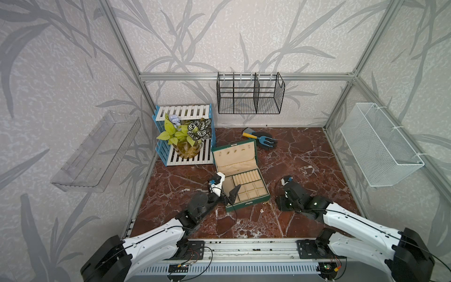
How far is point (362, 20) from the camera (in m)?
0.778
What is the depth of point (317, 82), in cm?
101.5
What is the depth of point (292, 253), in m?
0.746
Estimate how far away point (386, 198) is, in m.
0.788
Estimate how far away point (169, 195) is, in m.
0.912
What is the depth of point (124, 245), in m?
0.453
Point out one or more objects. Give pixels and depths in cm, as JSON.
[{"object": "blue fork yellow handle", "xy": [262, 139], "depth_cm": 112.8}, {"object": "blue white picket plant stand", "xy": [185, 135], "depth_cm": 85.1}, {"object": "glass vase with artificial plants", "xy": [186, 137], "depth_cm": 85.0}]
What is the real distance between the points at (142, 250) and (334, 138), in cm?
122.8
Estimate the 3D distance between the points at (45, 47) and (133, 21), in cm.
37.8
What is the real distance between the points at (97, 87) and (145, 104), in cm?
36.2
